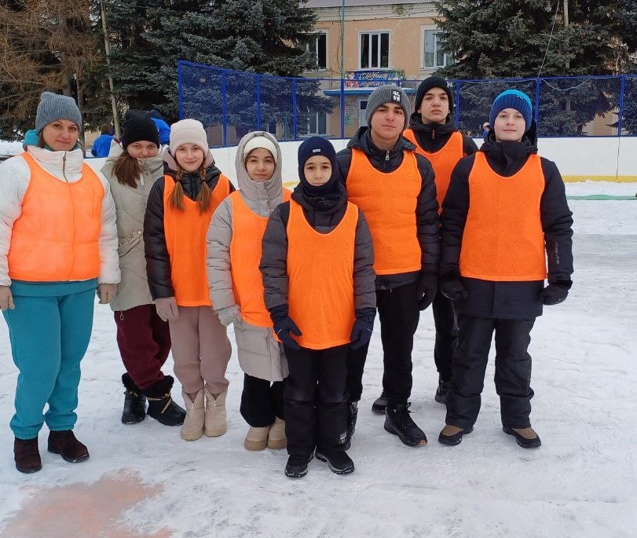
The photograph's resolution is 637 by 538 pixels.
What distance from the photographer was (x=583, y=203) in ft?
36.1

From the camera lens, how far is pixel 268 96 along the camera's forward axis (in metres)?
12.5

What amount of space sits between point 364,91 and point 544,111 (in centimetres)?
508

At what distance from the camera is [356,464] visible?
2678mm

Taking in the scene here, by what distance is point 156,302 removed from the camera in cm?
281

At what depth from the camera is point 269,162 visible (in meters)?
2.65

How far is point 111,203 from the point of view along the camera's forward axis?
8.91 feet

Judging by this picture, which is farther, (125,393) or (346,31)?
(346,31)

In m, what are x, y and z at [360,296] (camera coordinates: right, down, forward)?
(0.17, 0.11, 2.52)

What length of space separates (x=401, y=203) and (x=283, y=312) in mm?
714

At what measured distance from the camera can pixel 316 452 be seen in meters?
2.73

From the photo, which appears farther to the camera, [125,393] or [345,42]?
[345,42]

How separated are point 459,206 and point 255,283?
3.16 feet

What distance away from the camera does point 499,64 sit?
1866 centimetres

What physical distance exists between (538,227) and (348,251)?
2.82ft

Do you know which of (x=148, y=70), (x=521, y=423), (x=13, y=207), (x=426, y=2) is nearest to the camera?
(x=13, y=207)

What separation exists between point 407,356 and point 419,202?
2.33 ft

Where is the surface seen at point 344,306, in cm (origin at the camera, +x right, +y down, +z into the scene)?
(10, 15, 252)

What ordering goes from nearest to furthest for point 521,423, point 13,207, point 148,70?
point 13,207 < point 521,423 < point 148,70

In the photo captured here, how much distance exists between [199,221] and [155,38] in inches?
663

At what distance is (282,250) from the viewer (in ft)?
8.13

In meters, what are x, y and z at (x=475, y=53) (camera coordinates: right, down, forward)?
(4.77, -6.56, 18.86)
